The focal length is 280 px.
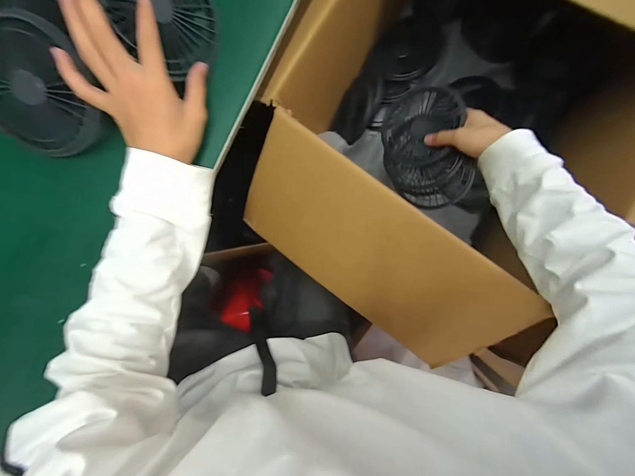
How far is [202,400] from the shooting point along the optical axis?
1.414ft

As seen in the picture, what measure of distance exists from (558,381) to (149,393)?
1.248 ft

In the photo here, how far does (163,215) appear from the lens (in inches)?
12.74

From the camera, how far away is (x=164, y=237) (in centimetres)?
31.4

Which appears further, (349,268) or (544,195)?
(349,268)

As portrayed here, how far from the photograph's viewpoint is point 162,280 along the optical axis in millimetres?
313

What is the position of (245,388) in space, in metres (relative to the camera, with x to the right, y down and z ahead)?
(-0.111, 0.231, 0.438)

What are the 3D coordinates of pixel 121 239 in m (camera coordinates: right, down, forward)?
(-0.208, 0.002, 0.299)

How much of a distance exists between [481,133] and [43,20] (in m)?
0.52

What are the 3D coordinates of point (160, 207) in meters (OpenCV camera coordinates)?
(-0.178, -0.035, 0.321)

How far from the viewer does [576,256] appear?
0.974 feet

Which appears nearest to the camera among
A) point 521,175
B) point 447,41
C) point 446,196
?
point 521,175

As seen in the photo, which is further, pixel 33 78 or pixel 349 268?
pixel 349 268

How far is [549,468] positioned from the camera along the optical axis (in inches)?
7.46

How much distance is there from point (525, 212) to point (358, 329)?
1.862 feet

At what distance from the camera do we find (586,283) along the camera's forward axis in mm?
279

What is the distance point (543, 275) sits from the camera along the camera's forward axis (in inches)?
12.97

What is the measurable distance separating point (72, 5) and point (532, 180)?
0.51 metres

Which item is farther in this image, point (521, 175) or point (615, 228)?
point (521, 175)

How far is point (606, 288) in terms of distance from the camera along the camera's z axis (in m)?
0.27

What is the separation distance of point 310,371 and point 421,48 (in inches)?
27.65

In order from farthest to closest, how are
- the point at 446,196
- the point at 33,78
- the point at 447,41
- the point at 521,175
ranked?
the point at 447,41 → the point at 446,196 → the point at 521,175 → the point at 33,78

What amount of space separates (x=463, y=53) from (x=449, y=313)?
0.60 meters
